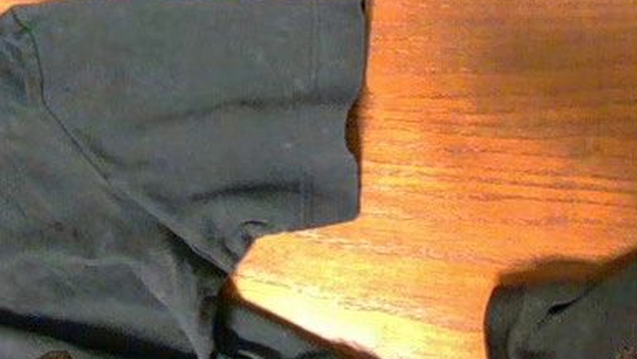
- The surface at (586, 199) vs the surface at (123, 5): is the first one farther from the camera?
- No
- How much is the distance from the surface at (353, 4) to the surface at (240, 272)? Answer in a sentence.
- The segment joining the surface at (353, 4) and the surface at (240, 272) has a length of 14.0 cm.
- Distance of the surface at (123, 5) relative to the surface at (586, 199)? Answer in a sentence.
- The straight-line distance between the surface at (586, 199) and the surface at (123, 5) is 24.8 cm.
- What depth does the camera see the surface at (301, 212) at? Answer in a sentence.
- The z-distance from the camera to the surface at (301, 212) is 25.4 cm.
- How distant is the surface at (374, 177) from the surface at (477, 78)? Answer in a sentence.
- The Euclidean distance from the surface at (477, 78) to the surface at (374, 177) measures 6.5 cm.
- Depth to the surface at (374, 177), please. Answer in a sentence.
- Looking through the camera, the surface at (374, 177) is about 24.9 cm away.
